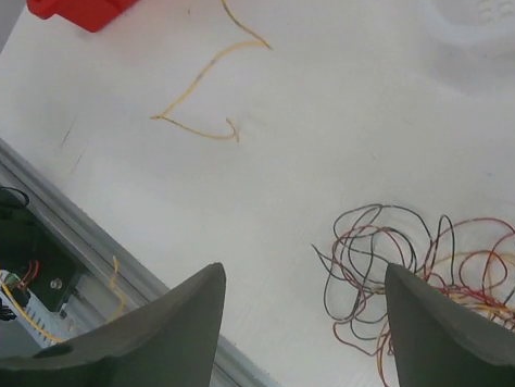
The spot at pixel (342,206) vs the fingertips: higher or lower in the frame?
higher
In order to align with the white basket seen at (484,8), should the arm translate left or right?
right
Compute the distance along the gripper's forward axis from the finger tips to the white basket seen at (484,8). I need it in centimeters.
29.8 centimeters
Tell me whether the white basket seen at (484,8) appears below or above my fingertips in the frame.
above
